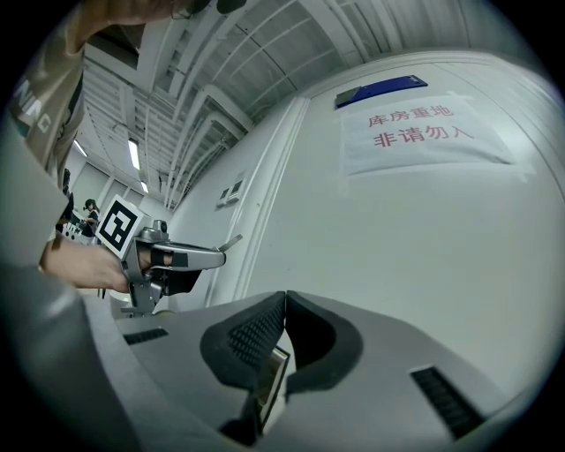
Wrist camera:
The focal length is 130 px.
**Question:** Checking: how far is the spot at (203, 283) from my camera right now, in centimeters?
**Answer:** 36.3

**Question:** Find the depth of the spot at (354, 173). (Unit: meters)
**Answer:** 0.201

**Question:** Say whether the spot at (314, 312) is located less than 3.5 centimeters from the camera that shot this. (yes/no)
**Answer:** No

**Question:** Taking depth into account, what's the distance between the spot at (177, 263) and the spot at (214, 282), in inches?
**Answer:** 6.3

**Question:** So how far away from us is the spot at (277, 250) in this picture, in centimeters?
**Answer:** 23.8

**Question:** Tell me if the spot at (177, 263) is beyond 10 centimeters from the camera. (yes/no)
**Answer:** Yes

